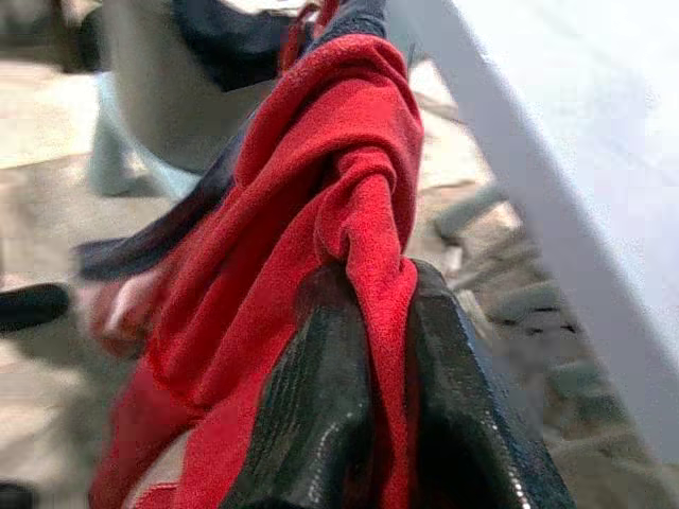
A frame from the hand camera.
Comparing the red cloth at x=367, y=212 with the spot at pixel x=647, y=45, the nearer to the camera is the red cloth at x=367, y=212.
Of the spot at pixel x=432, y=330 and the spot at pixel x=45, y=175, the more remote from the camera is the spot at pixel x=45, y=175.
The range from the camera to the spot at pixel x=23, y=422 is 66.6 cm.
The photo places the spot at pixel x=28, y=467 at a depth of 64.4 cm.
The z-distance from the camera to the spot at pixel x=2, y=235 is 78.9 cm.
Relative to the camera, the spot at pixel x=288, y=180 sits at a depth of 10.2 cm.
